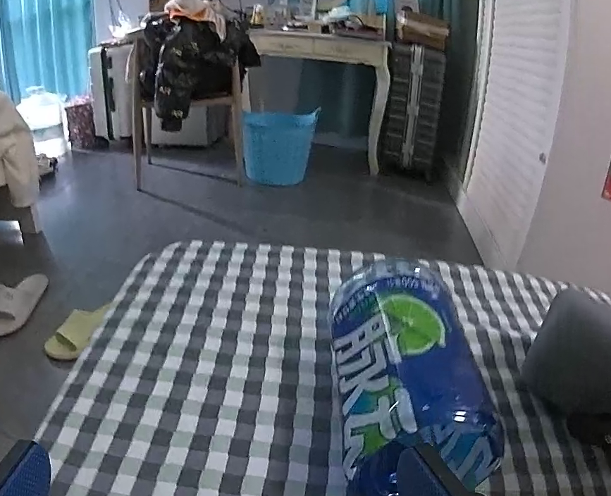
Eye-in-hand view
Judge whether the spot at pixel (125, 440) lies more than 0.43 meters away from the camera. True or false?
Answer:
False
What's the spatial distance between the spot at pixel (550, 146) and the spot at pixel (32, 161), in meters?
Answer:
~1.60 meters
Give me the depth of the spot at pixel (32, 161). Measure in meters.
Answer:
~1.28 meters
